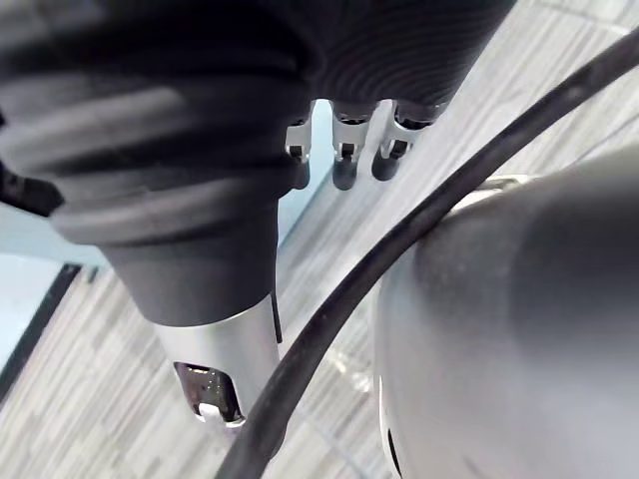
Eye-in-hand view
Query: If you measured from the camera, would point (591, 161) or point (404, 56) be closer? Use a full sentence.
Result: Out of point (591, 161) and point (404, 56), closest to the camera is point (404, 56).
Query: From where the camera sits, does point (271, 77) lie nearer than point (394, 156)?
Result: Yes
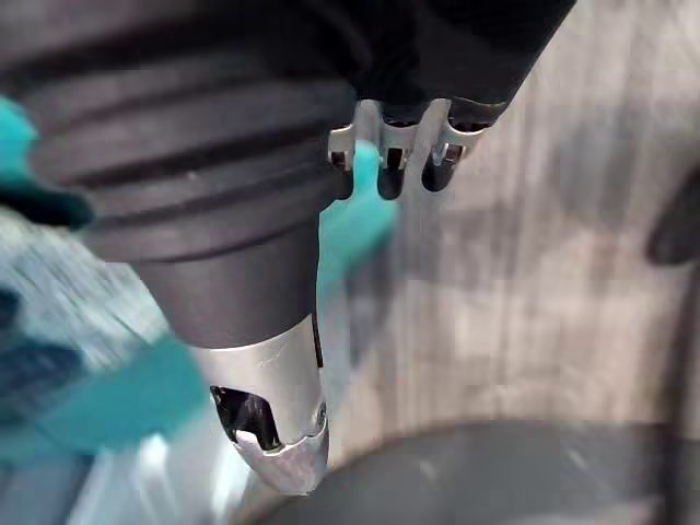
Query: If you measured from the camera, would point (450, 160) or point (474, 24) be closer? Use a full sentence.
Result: Out of point (450, 160) and point (474, 24), closest to the camera is point (474, 24).
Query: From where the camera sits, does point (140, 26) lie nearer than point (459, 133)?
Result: Yes
